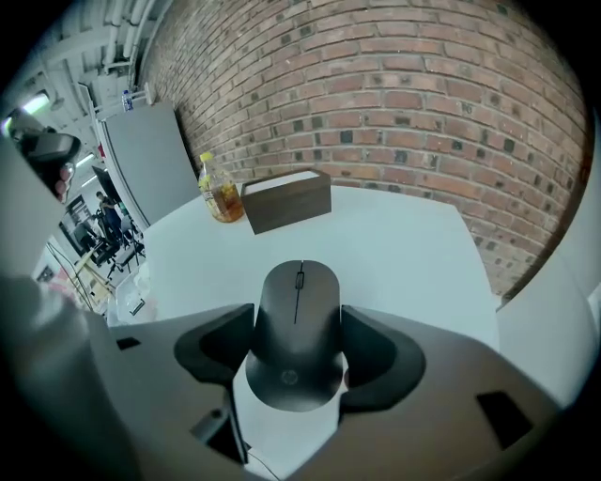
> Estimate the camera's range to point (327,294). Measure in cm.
9 cm.
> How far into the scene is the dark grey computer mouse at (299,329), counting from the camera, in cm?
7 cm.
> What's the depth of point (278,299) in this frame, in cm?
9 cm.
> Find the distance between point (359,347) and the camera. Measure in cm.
6 cm.
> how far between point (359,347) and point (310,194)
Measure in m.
0.29 m.
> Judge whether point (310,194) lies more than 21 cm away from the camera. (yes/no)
Yes.
